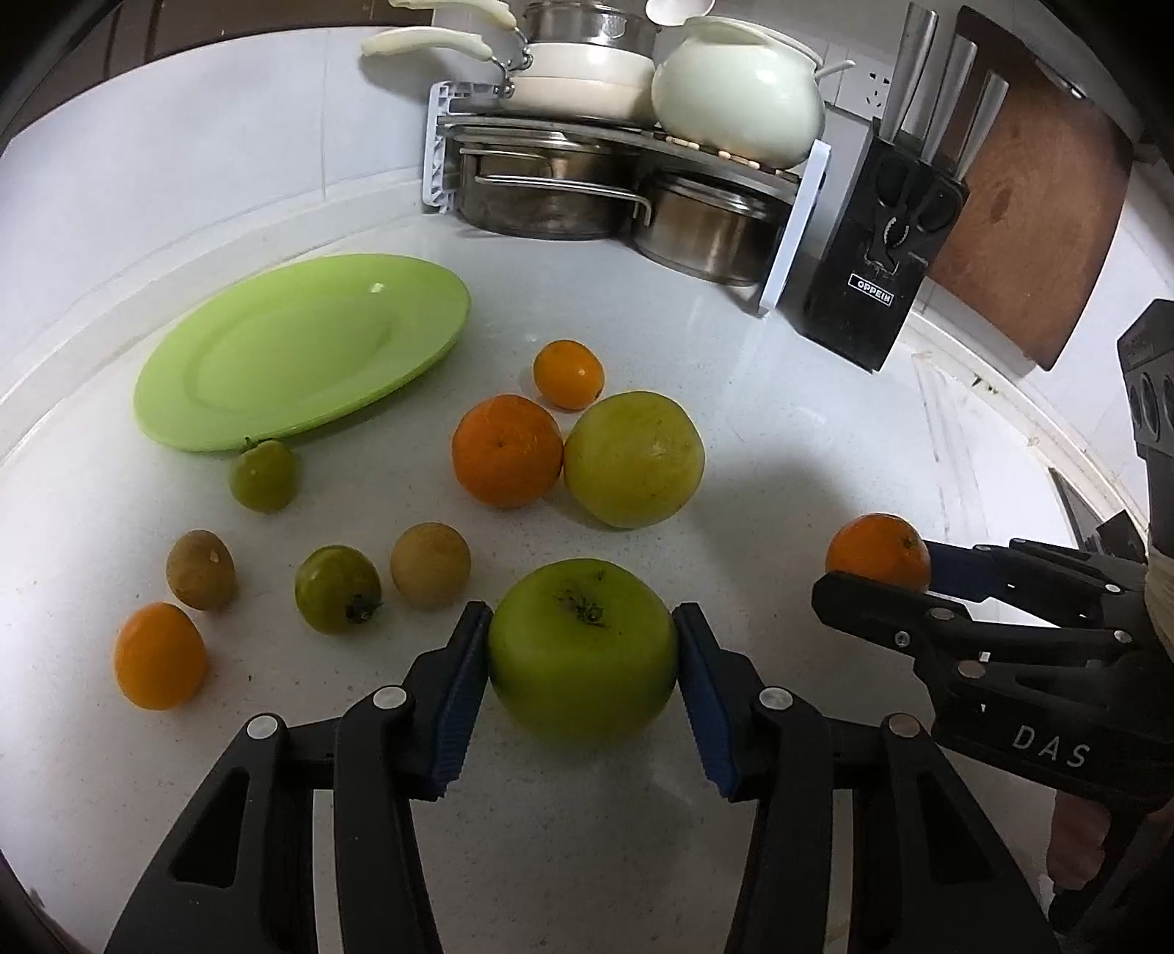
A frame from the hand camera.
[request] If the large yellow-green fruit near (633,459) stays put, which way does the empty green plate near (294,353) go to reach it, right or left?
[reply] right
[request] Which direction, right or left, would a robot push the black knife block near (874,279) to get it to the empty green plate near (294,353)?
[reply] left
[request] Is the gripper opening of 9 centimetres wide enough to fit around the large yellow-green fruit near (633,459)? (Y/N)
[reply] Y
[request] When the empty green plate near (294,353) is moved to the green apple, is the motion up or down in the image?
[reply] down
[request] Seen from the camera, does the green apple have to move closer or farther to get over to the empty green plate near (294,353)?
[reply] farther
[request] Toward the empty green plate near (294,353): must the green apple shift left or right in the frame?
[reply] left
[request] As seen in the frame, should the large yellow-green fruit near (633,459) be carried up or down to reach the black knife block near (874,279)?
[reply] up
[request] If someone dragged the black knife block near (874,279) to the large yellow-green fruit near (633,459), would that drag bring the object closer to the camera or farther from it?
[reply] closer
